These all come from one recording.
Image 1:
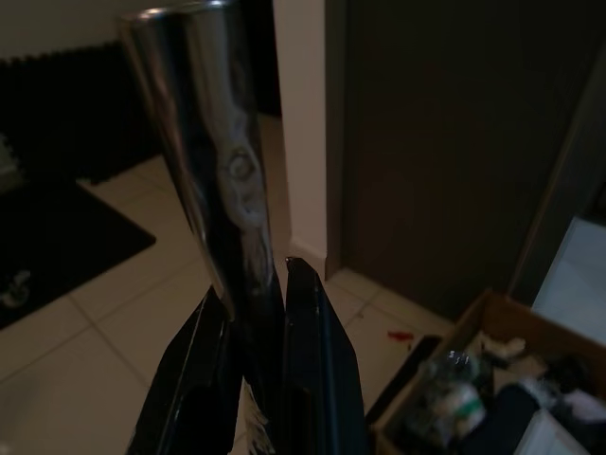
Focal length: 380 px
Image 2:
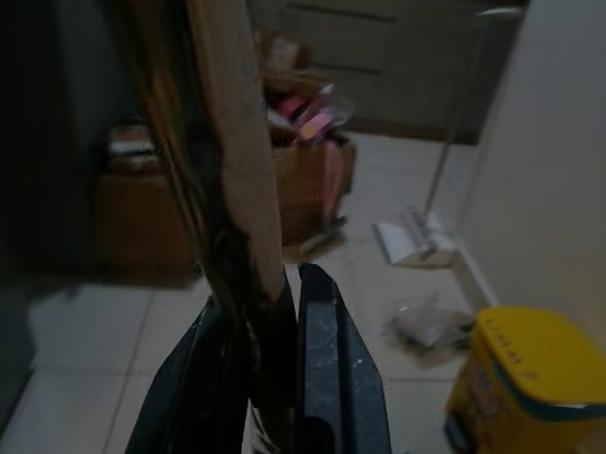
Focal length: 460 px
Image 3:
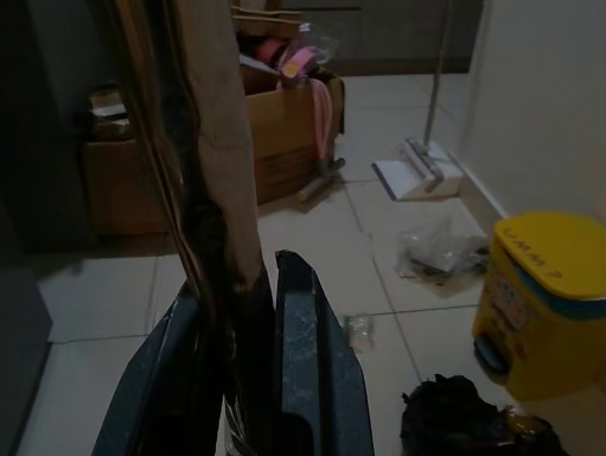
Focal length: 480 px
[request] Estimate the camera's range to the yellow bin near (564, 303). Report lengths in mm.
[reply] 737
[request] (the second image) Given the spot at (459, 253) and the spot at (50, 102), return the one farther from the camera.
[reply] spot at (459, 253)
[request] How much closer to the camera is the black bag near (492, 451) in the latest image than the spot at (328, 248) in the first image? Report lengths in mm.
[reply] 295
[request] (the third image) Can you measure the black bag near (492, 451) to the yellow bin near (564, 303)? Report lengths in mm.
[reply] 254
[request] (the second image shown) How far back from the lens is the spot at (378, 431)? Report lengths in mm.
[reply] 63
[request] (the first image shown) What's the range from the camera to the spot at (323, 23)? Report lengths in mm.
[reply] 743
